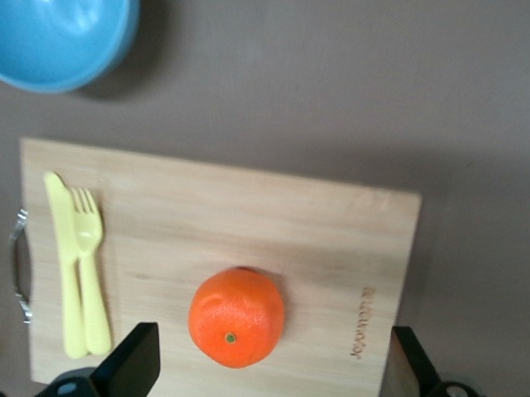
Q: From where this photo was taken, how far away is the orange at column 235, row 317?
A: 28.8 cm.
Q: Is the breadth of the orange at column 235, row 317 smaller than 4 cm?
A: No.
